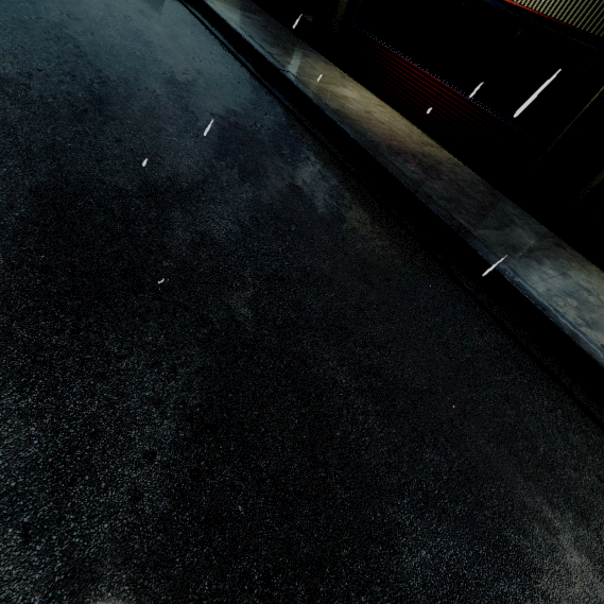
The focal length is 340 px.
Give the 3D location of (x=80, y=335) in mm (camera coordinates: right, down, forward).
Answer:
(-1337, 200, 2015)

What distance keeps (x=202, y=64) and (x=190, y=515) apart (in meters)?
7.14

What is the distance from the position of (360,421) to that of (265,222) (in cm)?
216

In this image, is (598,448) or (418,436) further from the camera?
(598,448)

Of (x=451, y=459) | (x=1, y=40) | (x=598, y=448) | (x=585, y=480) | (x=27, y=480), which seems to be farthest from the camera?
(x=1, y=40)

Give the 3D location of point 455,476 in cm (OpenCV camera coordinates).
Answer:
(104, 117, 236)

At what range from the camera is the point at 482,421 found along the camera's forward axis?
278cm

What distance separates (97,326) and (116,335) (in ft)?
0.44

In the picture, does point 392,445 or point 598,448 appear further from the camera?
point 598,448

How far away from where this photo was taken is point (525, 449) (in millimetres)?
2762

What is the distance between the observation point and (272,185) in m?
4.08

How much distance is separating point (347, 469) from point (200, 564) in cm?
93

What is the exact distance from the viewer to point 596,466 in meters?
2.93

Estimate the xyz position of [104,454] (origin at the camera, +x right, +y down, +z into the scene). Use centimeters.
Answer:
(-98, 75, 168)

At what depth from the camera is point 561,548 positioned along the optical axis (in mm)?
2300

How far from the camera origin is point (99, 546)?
1462 millimetres

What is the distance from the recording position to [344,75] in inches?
342

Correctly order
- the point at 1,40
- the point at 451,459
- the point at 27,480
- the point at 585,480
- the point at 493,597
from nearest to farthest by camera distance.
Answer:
the point at 27,480
the point at 493,597
the point at 451,459
the point at 585,480
the point at 1,40

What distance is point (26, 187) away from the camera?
2615 millimetres

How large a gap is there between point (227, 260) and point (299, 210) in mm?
1368

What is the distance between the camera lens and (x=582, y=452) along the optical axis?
2.98m

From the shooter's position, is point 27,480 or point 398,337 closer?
point 27,480

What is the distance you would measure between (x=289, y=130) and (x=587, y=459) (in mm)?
5511
